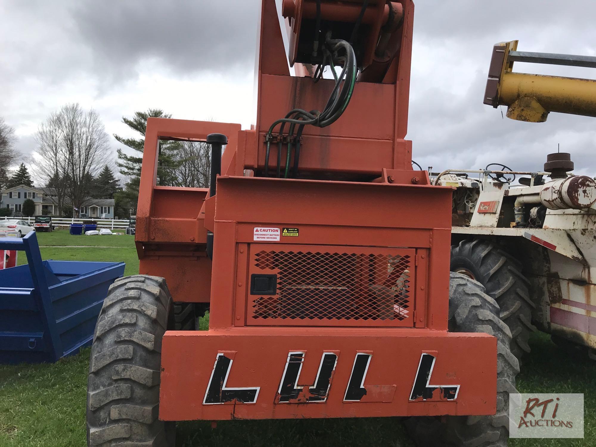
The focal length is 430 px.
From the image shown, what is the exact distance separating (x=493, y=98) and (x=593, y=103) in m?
0.76

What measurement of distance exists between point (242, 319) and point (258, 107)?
1.28 meters

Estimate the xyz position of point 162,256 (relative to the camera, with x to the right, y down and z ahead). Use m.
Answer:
(-1.20, 0.29, 3.82)

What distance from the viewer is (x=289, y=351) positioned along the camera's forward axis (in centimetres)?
215

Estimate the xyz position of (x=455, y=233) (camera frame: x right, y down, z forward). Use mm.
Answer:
(2037, 129, 5566)

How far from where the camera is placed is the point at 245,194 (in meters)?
2.33

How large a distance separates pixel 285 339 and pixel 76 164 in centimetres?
5306

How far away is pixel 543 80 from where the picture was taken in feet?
11.7

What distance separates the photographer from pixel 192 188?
400 cm

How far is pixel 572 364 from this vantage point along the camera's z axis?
16.7 feet

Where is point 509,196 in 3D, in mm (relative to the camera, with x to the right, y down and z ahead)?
(2594, -335, 5289)

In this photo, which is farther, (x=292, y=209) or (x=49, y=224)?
(x=49, y=224)

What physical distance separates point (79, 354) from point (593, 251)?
5.34 meters

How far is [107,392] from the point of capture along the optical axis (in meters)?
2.23

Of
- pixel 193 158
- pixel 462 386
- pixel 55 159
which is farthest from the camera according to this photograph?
pixel 55 159

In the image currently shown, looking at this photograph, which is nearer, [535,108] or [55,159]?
[535,108]

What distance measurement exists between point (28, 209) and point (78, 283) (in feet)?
199

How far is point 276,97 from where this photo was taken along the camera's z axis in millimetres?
2676

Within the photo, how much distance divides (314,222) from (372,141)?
2.33ft

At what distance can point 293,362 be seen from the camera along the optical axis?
2.15 metres

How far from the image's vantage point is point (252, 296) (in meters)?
2.39

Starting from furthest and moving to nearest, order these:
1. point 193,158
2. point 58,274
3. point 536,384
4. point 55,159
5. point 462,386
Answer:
point 55,159
point 193,158
point 58,274
point 536,384
point 462,386
